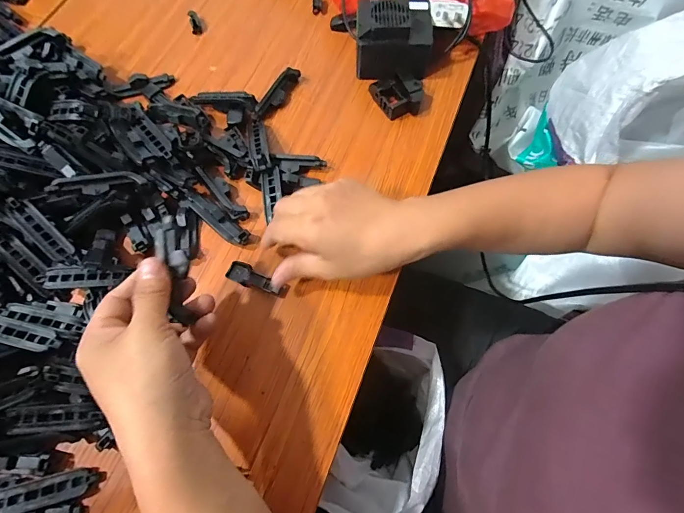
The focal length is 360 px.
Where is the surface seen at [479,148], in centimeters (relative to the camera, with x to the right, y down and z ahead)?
(22.3, -17.6, 59.1)

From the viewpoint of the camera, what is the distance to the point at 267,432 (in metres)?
0.282

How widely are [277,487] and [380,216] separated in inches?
8.34

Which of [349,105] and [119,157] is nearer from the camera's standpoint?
[119,157]

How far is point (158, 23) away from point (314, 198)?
368mm

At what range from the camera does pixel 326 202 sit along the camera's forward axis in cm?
26.2

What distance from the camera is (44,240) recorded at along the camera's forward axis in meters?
0.307

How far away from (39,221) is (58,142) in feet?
0.227

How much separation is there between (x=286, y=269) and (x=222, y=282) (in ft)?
0.247

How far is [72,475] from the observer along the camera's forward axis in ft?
0.863

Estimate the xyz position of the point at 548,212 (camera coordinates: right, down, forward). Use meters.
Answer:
(0.162, -0.035, 0.286)

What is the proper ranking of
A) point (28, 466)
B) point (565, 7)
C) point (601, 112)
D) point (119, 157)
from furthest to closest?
point (565, 7) → point (601, 112) → point (119, 157) → point (28, 466)

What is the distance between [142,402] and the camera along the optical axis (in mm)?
184

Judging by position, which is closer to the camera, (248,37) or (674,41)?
(674,41)

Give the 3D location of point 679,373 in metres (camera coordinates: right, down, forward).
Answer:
(0.162, 0.056, 0.175)

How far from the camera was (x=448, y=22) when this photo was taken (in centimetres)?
38.6

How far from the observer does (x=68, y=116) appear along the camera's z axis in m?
0.327

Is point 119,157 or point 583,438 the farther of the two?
point 119,157

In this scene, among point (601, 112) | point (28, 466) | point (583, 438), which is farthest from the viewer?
point (601, 112)

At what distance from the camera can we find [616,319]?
0.220 m

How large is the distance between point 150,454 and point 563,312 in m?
0.599

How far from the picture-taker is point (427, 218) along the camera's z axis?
259 mm

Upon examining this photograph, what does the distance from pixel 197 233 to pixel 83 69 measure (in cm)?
22.0
